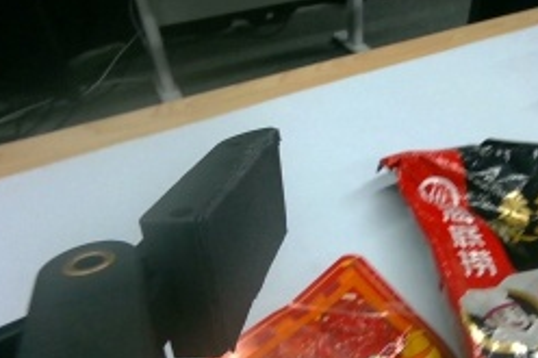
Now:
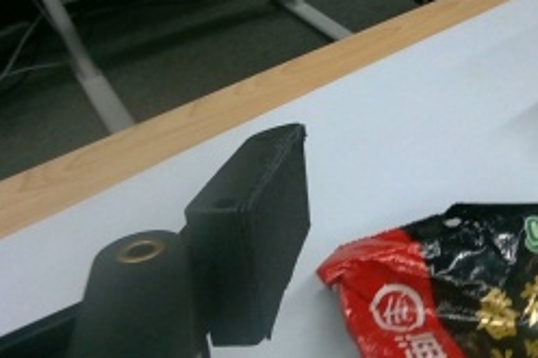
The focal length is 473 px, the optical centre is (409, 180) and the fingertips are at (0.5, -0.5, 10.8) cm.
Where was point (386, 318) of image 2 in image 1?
[430, 196]
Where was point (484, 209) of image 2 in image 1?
[512, 144]
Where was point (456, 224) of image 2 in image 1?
[488, 149]
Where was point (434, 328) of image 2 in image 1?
[466, 209]
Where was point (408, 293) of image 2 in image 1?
[448, 186]
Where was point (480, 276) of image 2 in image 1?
[504, 184]
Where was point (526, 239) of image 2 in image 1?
out of view
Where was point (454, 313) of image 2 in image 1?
[482, 201]
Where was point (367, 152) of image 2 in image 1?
[419, 110]
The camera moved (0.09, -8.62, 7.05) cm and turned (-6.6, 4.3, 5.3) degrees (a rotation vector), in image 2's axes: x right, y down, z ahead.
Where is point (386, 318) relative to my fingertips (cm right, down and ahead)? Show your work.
Same point in image 1: (430, 196)
Lens distortion: small
Corrected for the turn = (430, 196) rotated by (6.6, -4.3, -5.3) degrees = (393, 141)
Parallax in y = 141 - 318 = -177 px
Pixels from centre = 141 - 180 = -39 px
Depth = (focal length * move down - pixels from centre * move ahead) / parallax = (473 * (-8.62) - (-39) * 7.05) / (-177) = (-4077.26 - (-274.95)) / (-177) = -3802.31 / (-177) = 21.5 cm
Right of the camera = (x - centre x) * depth / focal length = (386 - 409) * 21.5 / 473 = -1.0 cm
Down from the camera = (y - centre y) * depth / focal length = (318 - 180) * 21.5 / 473 = 6.3 cm
Offset = (right, down, depth) - fingertips = (-1.0, 6.3, 21.5) - (0.5, -0.5, 10.8) = (-1.5, 6.8, 10.7) cm
Is that point where the fingertips would close? no
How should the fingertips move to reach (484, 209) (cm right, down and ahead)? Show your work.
Same point in image 1: (512, 144)
Lens distortion: small
Corrected for the turn = (512, 144) rotated by (6.6, -4.3, -5.3) degrees = (470, 82)
Parallax in y = 82 - 209 = -127 px
Pixels from centre = 82 - 180 = -98 px
Depth = (focal length * move down - pixels from centre * move ahead) / parallax = (473 * (-8.62) - (-98) * 7.05) / (-127) = (-4077.26 - (-690.9)) / (-127) = -3386.36 / (-127) = 26.7 cm
Right of the camera = (x - centre x) * depth / focal length = (484 - 409) * 26.7 / 473 = 4.2 cm
Down from the camera = (y - centre y) * depth / focal length = (209 - 180) * 26.7 / 473 = 1.6 cm
Offset = (right, down, depth) - fingertips = (4.2, 1.6, 26.7) - (0.5, -0.5, 10.8) = (3.7, 2.1, 15.9) cm
Is that point where the fingertips would close? no
